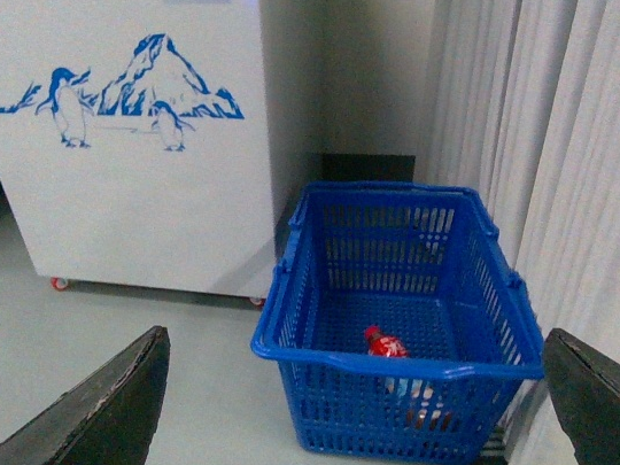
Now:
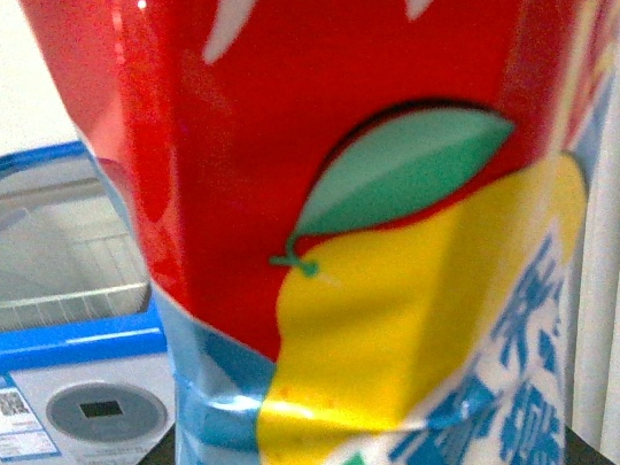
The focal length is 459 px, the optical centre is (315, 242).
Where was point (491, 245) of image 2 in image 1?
out of view
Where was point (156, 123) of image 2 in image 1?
out of view
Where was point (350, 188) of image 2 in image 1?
out of view
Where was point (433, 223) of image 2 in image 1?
out of view
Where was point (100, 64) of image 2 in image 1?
out of view
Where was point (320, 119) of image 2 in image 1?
out of view
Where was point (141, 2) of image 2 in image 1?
out of view
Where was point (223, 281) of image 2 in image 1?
out of view
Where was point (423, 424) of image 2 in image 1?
out of view
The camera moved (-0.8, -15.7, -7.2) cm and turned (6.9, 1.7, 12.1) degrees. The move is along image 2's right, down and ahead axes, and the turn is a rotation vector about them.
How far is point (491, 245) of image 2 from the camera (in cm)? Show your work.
Same point in image 1: out of view, so can't triangulate
Estimated depth ~ 5.8 cm
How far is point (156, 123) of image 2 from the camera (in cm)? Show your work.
Same point in image 1: out of view, so can't triangulate
Estimated depth ~ 4.9 cm
